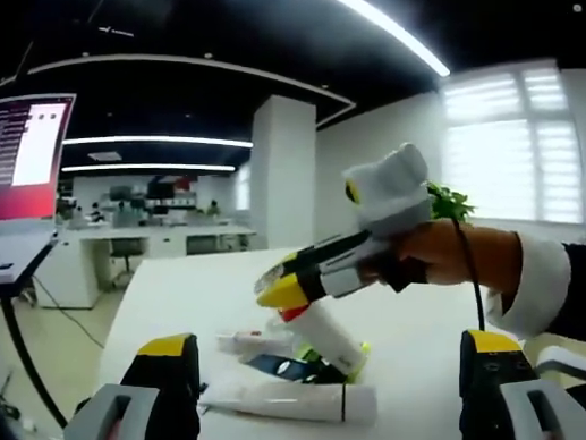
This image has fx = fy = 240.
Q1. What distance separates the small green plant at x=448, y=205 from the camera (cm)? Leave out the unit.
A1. 101.4

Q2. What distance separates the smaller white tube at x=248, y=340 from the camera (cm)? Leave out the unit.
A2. 31.2

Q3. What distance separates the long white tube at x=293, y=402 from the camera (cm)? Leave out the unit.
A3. 18.6

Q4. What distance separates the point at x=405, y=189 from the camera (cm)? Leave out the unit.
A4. 18.8

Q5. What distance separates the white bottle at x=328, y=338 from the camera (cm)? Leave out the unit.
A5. 23.6

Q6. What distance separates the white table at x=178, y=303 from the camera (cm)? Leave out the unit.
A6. 49.5

